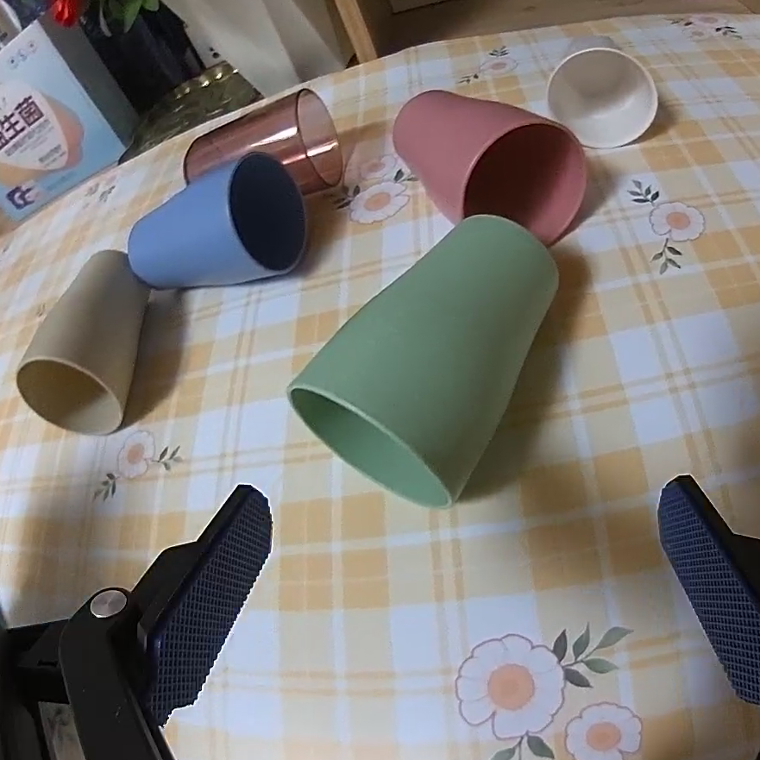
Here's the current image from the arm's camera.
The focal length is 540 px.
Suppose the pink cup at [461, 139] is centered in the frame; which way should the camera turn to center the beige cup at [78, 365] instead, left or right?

left

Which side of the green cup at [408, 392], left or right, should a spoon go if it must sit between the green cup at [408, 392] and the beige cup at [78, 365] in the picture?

left

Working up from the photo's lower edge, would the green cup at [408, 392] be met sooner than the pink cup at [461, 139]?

yes

